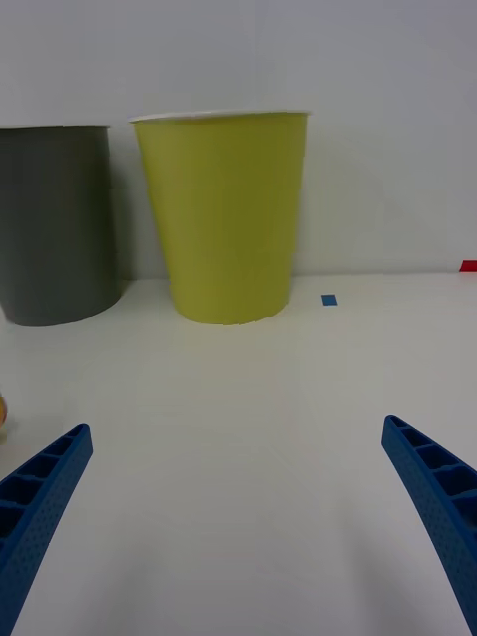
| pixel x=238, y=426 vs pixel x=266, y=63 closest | pixel x=238, y=426 |
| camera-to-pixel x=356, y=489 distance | 24.9 cm |
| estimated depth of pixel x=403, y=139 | 53.2 cm |
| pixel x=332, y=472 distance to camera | 26.2 cm |
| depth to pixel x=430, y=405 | 32.1 cm |
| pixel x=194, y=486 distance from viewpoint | 25.7 cm |
